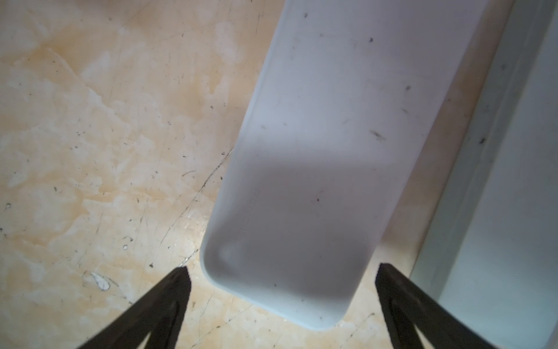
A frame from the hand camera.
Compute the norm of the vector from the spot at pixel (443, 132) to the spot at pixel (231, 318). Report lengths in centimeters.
18

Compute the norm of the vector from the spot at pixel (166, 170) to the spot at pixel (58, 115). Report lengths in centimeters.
8

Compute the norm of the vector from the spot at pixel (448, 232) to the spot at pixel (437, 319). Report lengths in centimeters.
7

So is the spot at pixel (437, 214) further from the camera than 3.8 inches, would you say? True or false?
True

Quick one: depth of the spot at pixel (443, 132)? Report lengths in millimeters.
122

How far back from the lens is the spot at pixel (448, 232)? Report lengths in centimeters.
11

